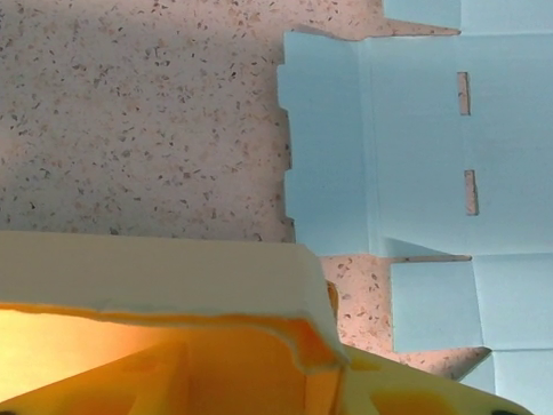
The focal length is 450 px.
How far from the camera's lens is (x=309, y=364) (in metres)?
0.079

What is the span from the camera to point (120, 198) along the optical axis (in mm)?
194

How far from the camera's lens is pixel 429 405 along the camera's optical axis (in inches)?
2.85

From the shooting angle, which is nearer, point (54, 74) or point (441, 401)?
point (441, 401)

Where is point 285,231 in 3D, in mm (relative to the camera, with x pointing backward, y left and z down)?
(-198, -3, 10)

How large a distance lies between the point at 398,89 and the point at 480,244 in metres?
0.077

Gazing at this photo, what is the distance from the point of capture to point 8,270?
0.080 m

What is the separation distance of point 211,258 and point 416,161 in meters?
0.139

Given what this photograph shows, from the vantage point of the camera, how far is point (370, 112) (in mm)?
202

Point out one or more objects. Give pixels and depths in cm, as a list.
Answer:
- flat cardboard sheets (517,126): 20.7 cm

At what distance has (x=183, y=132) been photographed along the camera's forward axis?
0.198m

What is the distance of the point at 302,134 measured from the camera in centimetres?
18.5

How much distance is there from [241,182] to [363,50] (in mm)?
82

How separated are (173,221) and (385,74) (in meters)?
0.116

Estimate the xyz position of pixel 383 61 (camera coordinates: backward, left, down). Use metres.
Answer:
(-0.205, -0.048, -0.066)

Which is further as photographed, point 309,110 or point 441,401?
point 309,110

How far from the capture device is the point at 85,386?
7.0 centimetres
